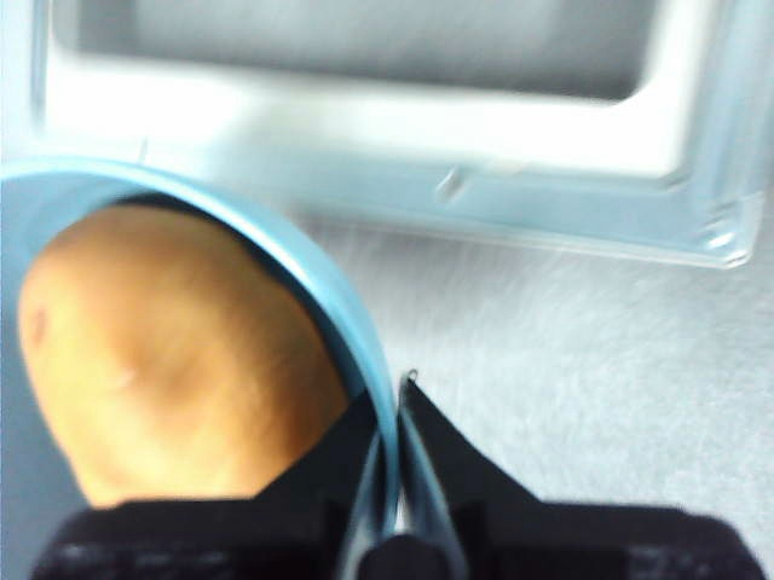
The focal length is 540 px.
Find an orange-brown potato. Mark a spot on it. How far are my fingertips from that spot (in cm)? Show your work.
Where the fingertips would meet: pixel (396, 393), depth ≈ 13.4 cm
Orange-brown potato: pixel (186, 380), depth ≈ 11.6 cm
Forward = object depth − fingertip depth = 11.6 − 13.4 = -1.8 cm
Right of the fingertips ≈ -4.4 cm
Down from the fingertips ≈ -0.6 cm
Straight-line distance = √(forward² + right² + down²) = √((-1.8)² + (-4.4)² + (-0.6)²) = 4.8 cm
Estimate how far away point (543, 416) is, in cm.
22.9
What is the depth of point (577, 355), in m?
0.22
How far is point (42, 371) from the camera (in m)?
0.12
